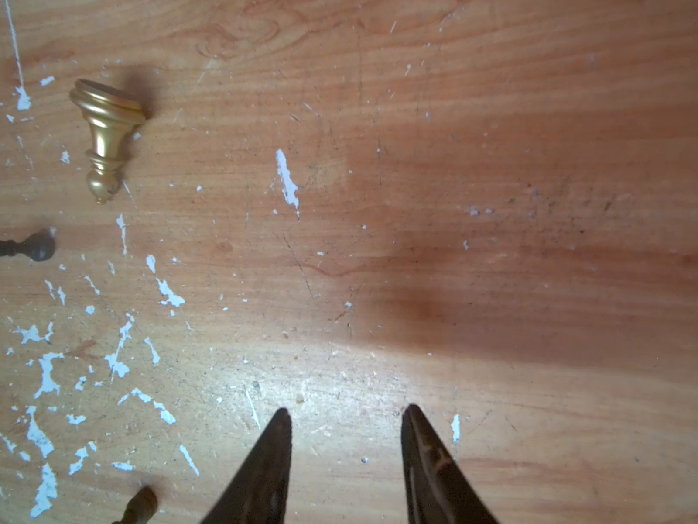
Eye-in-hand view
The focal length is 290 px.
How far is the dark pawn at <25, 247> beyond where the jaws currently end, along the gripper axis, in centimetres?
8.9 centimetres.

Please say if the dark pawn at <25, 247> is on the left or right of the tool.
Left.

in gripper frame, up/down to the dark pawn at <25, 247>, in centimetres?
1.6 centimetres up.

